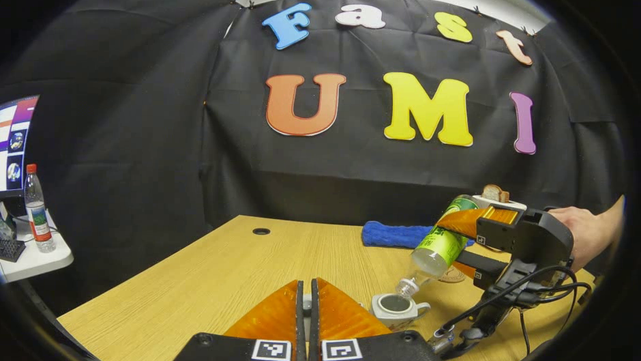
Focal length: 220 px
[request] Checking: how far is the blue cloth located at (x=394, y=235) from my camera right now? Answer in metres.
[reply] The camera is 0.610 m from the blue cloth located at (x=394, y=235).
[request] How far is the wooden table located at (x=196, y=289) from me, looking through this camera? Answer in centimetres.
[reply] That's 27.6 cm.
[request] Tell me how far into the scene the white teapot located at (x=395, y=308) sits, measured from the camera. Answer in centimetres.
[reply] Somewhere near 21.1 cm.
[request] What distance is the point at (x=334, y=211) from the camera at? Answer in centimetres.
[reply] 78.2 cm.
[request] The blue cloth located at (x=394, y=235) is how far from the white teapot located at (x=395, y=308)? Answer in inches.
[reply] About 16.5 in apart.
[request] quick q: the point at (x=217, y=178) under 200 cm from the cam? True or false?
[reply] true
